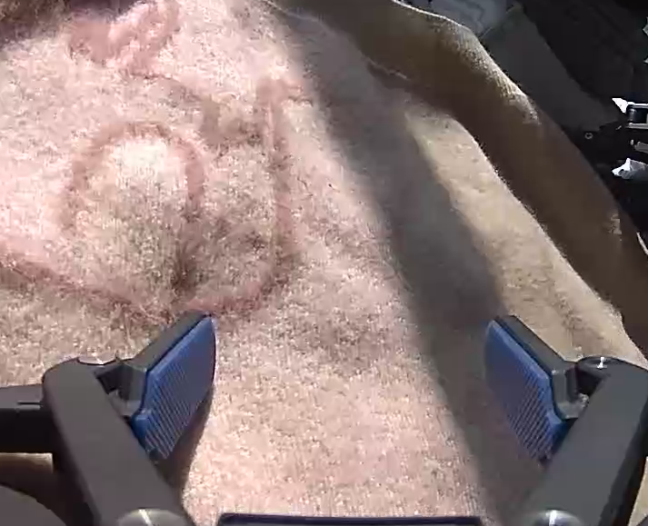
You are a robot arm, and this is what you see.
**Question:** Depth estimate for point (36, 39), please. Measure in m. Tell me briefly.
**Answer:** The depth of point (36, 39) is 0.173 metres.

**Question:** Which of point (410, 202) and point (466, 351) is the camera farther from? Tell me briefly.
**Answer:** Between point (410, 202) and point (466, 351), the one lying at greater depth is point (410, 202).

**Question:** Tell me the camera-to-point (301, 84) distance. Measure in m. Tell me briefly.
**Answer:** The estimated depth of point (301, 84) from the camera is 0.252 metres.

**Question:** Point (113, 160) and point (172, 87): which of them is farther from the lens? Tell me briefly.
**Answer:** Comparing point (113, 160) with point (172, 87), the object at greater depth is point (172, 87).

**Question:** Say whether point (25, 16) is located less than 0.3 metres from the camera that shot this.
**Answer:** Yes.

